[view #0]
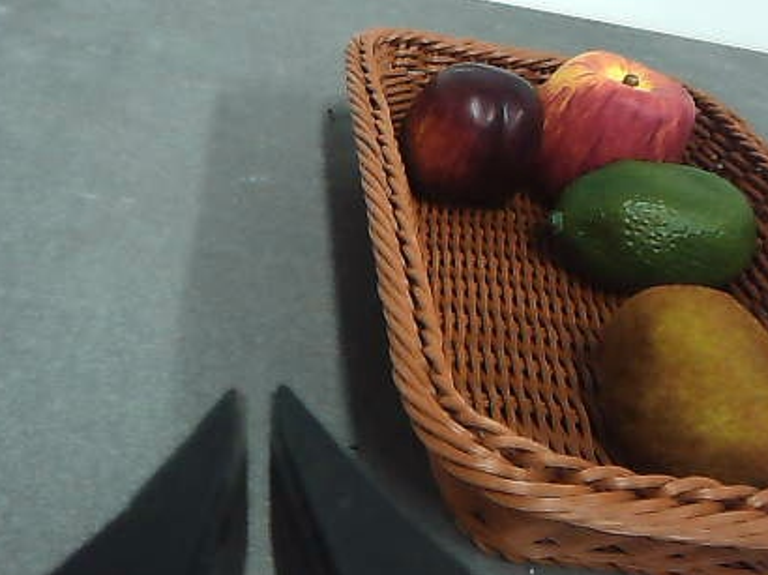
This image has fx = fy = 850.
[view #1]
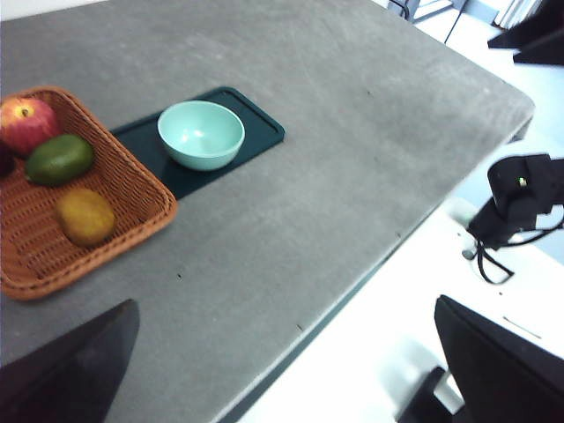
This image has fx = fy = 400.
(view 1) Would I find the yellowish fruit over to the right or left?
left
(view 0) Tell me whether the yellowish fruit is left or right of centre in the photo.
right
